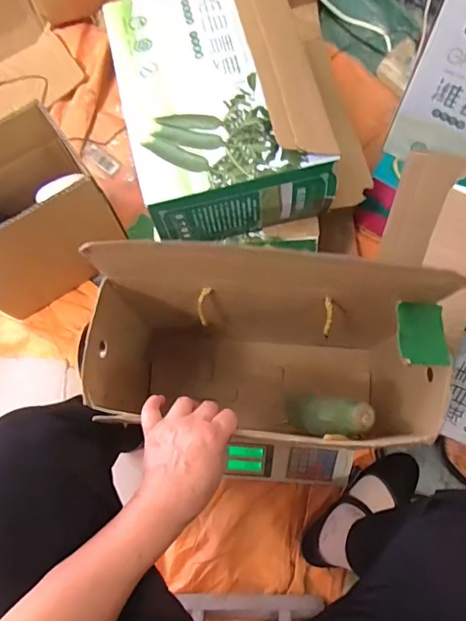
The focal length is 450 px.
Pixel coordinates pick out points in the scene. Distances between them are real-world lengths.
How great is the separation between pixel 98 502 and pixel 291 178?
0.475m

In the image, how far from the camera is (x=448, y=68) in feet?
2.070

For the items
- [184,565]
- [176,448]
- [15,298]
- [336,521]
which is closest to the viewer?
[176,448]

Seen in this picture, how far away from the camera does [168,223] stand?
0.673 m

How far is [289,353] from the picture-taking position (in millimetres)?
709

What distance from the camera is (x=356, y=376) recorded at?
0.699 meters

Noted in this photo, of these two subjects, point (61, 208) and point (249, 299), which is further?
point (61, 208)

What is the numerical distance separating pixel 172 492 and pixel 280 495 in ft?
1.379

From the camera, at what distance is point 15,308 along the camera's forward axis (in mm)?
828

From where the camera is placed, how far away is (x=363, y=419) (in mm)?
476

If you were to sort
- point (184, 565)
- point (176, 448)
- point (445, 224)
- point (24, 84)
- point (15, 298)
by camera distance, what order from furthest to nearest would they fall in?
point (24, 84) > point (15, 298) > point (184, 565) > point (445, 224) > point (176, 448)

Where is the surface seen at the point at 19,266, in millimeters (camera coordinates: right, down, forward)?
(-339, -65, 739)

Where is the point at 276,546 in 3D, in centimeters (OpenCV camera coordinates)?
(7.4, 40.3, 71.7)

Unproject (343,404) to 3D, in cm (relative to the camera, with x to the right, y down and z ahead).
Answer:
(12.3, 10.7, 48.6)

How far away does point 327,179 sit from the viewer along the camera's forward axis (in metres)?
0.653

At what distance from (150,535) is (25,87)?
102.2 cm

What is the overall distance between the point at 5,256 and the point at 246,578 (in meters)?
0.640

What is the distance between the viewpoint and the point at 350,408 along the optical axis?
48.0cm

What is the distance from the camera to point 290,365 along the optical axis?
2.335ft

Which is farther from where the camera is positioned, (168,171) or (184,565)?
(184,565)

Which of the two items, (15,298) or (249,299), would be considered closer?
(249,299)

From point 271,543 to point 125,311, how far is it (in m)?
0.468

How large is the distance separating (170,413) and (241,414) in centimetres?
28.6
